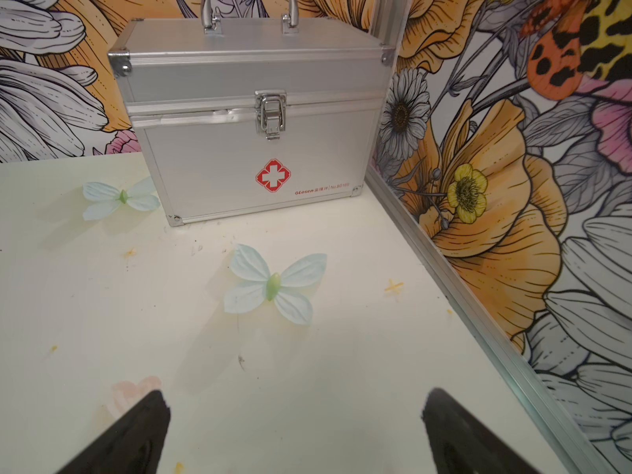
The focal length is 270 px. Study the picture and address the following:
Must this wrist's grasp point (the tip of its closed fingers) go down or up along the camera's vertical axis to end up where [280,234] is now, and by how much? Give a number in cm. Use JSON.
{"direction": "up", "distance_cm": 5.7}

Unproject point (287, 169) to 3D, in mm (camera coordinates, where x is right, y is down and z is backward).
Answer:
(-35, -74, -316)

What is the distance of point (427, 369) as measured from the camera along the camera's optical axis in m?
0.222

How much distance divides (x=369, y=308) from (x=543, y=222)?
0.173 m

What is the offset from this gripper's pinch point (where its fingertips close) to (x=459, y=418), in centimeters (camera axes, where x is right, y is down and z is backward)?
(4.8, -0.5, 1.5)

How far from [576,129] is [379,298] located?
0.655ft

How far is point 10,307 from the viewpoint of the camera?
0.719ft

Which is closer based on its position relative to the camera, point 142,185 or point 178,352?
point 178,352

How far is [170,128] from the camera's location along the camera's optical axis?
241mm

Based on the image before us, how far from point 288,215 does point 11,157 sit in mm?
440

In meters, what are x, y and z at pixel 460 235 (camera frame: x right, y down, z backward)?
(0.180, -0.001, -0.350)

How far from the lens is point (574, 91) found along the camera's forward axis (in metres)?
0.228

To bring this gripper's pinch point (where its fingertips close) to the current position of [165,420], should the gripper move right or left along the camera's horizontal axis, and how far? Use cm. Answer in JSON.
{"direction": "left", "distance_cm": 4.6}

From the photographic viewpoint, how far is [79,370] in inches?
7.55

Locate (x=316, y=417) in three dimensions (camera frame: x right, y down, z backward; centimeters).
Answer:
(0.0, 12.3, -19.0)

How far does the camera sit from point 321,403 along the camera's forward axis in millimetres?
196

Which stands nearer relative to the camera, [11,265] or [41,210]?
[11,265]

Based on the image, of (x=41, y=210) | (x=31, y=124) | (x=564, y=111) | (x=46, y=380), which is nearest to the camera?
(x=46, y=380)

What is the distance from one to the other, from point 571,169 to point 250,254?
29.2 centimetres

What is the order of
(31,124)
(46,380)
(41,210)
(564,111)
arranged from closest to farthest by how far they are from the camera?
(46,380), (564,111), (41,210), (31,124)

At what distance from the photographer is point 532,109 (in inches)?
10.13

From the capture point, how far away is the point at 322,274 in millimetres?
278

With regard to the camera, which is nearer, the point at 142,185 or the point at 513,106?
the point at 513,106

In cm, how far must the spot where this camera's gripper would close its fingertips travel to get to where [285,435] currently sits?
11.6

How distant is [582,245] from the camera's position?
0.235 metres

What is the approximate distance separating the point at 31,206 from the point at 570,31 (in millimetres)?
569

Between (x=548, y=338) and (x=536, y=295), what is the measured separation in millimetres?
38
